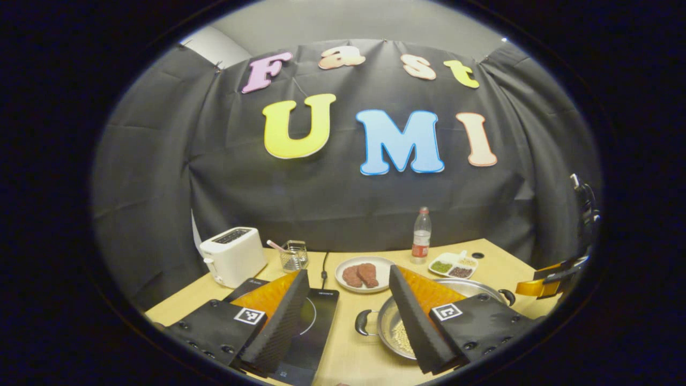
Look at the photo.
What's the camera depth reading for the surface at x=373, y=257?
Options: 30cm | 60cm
60cm
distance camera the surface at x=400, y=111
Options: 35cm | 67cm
67cm
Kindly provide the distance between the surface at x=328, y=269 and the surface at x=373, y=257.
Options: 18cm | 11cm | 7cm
18cm
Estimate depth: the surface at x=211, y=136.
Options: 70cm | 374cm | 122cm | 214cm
70cm
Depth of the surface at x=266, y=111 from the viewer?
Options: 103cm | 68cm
68cm
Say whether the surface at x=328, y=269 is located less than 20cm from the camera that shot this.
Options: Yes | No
No
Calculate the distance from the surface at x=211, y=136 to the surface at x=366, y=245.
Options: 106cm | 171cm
106cm
